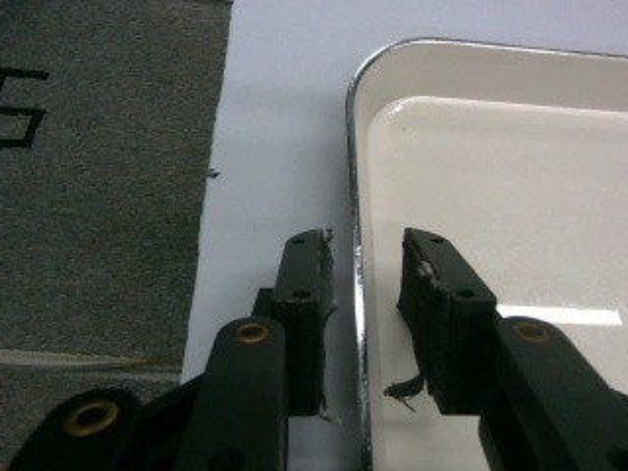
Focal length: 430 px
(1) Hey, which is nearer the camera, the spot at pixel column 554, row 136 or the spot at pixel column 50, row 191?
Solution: the spot at pixel column 554, row 136
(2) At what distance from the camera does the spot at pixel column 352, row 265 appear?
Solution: approx. 12.6 centimeters
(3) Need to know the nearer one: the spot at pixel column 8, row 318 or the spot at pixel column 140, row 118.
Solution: the spot at pixel column 8, row 318
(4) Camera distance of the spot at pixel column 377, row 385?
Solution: approx. 11.1 centimeters
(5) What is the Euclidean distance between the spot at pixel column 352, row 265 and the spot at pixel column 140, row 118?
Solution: approx. 106.5 centimeters
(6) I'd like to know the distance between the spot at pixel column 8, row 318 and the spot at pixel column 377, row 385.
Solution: approx. 94.8 centimeters
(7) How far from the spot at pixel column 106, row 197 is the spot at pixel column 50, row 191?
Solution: approx. 12.2 centimeters
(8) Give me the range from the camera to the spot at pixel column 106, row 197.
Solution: approx. 95.5 centimeters
